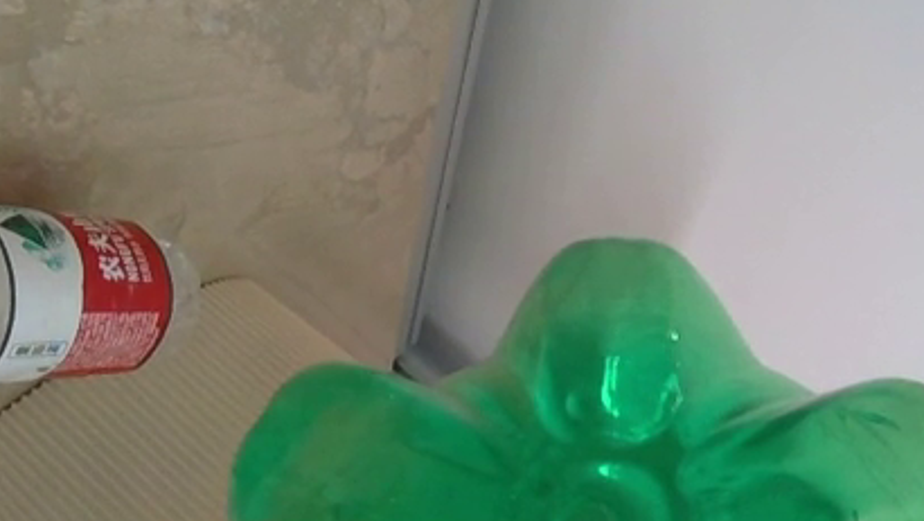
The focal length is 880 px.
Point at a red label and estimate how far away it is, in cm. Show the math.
Location: (118, 294)
Edge pixels: (112, 371), (114, 223)
Size in the image = sqrt((114 - 112)^2 + (371 - 223)^2) = 148 px
Real size: about 5.6 cm
Depth = focal length * real size / size in the image = 880 * 5.6 / 148 = 33.3 cm
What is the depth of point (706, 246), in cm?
62.8
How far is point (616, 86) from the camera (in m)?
0.591
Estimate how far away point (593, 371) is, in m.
0.071
